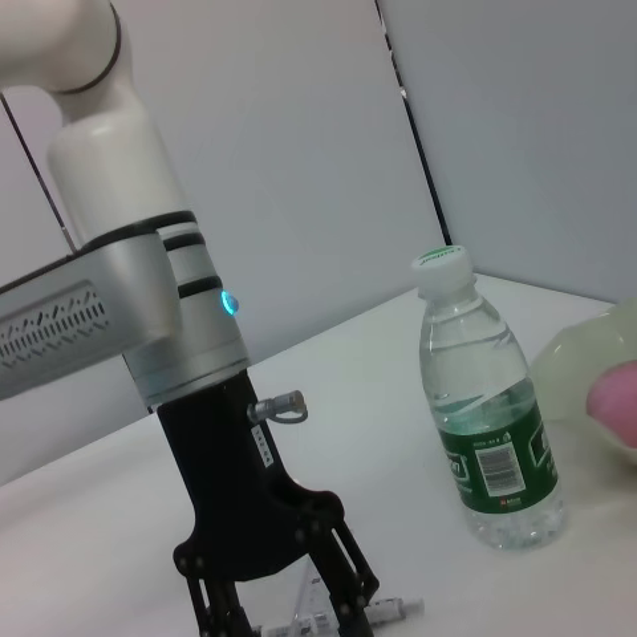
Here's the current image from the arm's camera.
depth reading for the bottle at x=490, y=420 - 0.441m
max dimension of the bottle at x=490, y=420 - 0.185m
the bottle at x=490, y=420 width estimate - 0.059m
